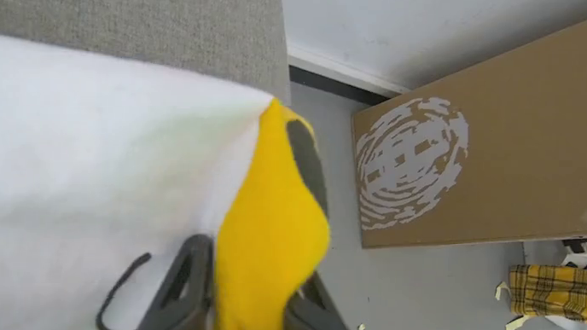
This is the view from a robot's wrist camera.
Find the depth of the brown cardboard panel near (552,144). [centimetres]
about 53.9 cm
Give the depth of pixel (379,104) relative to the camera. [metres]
about 0.729 m
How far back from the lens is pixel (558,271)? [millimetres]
about 841 mm
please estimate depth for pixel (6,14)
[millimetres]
about 130 mm
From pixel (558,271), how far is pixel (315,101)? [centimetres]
about 57.0 cm
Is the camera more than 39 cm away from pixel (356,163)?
yes
